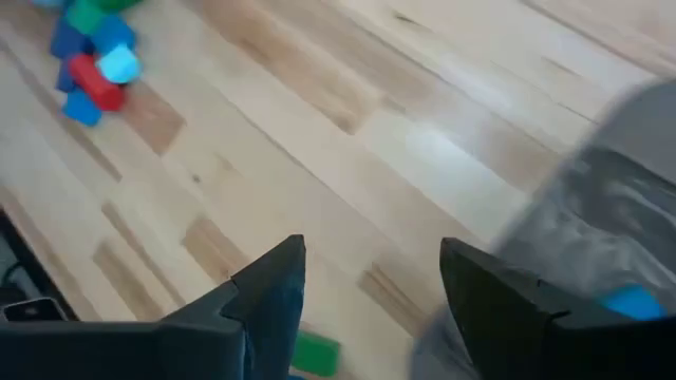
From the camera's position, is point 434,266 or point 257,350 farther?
point 434,266

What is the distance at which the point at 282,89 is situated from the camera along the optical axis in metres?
0.309

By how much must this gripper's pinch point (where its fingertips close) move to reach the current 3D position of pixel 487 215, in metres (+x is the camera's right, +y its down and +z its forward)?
(0.094, -0.001, 0.136)

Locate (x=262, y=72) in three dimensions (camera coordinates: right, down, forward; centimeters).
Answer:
(-7.4, -11.2, 31.8)

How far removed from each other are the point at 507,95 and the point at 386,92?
0.091 m

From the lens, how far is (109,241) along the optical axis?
13.91 inches

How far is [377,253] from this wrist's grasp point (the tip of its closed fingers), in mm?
162

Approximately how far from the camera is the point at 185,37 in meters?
0.352

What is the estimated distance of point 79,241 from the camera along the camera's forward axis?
1.201 ft

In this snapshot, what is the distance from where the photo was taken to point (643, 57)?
8.91 inches

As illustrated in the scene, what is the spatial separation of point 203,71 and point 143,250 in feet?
0.619

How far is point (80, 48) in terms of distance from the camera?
14.62 inches

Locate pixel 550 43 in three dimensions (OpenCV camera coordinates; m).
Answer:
(0.151, -0.107, 0.245)

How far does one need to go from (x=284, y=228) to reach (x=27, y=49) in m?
0.426

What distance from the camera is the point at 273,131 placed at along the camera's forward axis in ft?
1.009

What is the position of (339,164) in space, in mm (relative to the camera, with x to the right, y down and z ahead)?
(-2, -23, 285)

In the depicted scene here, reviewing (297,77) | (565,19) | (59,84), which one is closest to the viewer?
(565,19)

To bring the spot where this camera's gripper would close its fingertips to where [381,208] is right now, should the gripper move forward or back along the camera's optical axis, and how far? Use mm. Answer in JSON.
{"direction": "forward", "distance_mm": 161}

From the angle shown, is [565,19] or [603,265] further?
[565,19]

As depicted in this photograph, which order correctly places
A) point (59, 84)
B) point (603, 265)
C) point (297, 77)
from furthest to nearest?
point (59, 84), point (297, 77), point (603, 265)

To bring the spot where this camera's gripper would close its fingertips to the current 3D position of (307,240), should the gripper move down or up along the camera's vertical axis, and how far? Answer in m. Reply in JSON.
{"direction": "down", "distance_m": 0.022}

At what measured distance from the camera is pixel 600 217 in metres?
0.224

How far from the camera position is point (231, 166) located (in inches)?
12.48

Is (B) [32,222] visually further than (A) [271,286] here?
Yes

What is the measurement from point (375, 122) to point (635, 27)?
7.35 inches

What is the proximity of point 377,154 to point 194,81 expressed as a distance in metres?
0.204

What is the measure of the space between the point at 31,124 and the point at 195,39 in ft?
0.811
